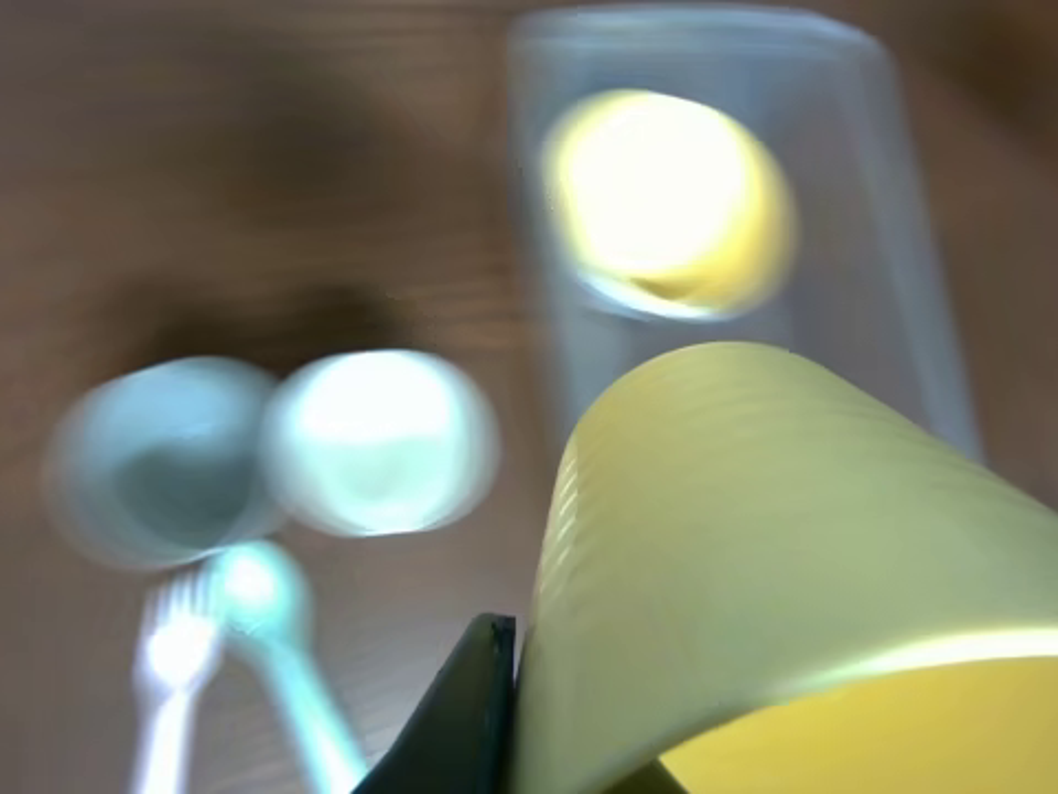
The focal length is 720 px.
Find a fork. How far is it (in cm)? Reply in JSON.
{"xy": [181, 629], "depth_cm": 33.9}
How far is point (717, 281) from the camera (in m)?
0.383
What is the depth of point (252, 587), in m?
0.347
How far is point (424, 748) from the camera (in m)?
0.063
